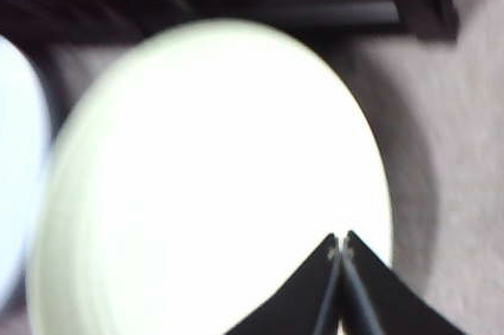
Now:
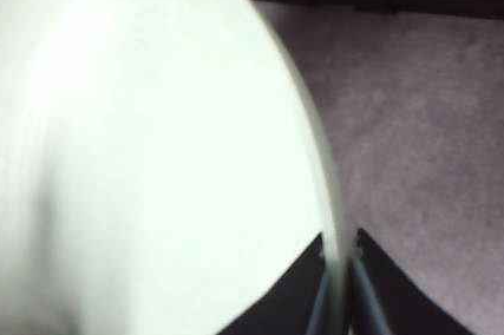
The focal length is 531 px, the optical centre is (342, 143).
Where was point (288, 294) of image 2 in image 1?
on the gripper
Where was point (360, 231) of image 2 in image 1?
on the gripper
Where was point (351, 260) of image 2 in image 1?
on the gripper
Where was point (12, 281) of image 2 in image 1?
out of view
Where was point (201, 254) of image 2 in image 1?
out of view
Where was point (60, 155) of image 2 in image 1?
out of view
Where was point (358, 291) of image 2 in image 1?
on the gripper
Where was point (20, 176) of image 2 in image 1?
out of view
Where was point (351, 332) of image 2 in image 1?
on the gripper
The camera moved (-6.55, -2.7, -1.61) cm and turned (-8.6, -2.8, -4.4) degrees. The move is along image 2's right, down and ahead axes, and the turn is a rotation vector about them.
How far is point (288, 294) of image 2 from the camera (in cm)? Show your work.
Same point in image 1: it moves with the camera, so can't triangulate
Depth by eye ≈ 9.7 cm
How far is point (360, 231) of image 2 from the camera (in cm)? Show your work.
Same point in image 1: it moves with the camera, so can't triangulate
Depth by eye ≈ 13.1 cm
